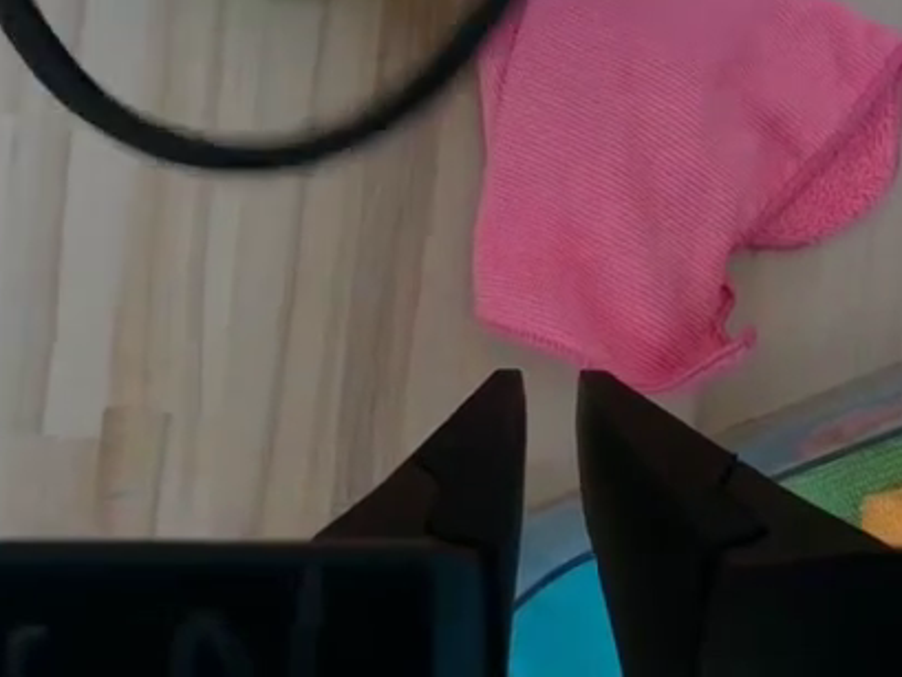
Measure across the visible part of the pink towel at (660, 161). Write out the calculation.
Actual span ≈ 14.5 cm
Edge pixels: (482, 87), (832, 233)
Span in pixels = sqrt((832 - 482)^2 + (233 - 87)^2) = 379 px
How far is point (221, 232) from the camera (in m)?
0.277
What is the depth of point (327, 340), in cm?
27.8
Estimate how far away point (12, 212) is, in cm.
27.5
